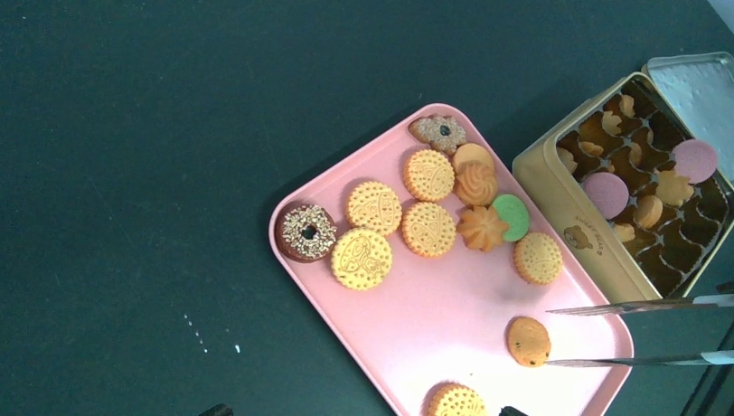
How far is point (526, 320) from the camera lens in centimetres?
33.9

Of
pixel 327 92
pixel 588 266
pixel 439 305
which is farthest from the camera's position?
pixel 588 266

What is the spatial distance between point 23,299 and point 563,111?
501mm

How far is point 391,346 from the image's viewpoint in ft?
0.98

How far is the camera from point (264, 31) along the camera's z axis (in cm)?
34.3

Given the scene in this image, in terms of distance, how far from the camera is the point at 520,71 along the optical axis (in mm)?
432

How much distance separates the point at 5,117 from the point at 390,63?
11.82 inches

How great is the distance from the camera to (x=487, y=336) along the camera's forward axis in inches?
12.96

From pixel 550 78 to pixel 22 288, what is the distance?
1.667ft

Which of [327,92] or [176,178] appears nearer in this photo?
[176,178]

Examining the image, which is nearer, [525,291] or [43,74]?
[43,74]

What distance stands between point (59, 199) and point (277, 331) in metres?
0.17

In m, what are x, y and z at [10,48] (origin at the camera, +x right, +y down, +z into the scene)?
(-0.251, -0.112, 0.274)

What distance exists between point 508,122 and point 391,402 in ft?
0.95

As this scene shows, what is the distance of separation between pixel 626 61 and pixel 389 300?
451mm

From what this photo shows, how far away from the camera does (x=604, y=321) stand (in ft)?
1.22

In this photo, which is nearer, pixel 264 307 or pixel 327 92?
pixel 264 307

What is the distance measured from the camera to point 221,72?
0.32 m

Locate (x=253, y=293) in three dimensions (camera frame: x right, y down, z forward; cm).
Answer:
(-8.2, 6.1, 28.2)

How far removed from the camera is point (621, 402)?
35.8cm

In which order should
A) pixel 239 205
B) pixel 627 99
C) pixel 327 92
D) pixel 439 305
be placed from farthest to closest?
pixel 627 99
pixel 327 92
pixel 439 305
pixel 239 205

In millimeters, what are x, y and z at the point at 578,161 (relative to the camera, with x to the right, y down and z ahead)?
(201, -44, 372)

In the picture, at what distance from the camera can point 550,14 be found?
18.83 inches
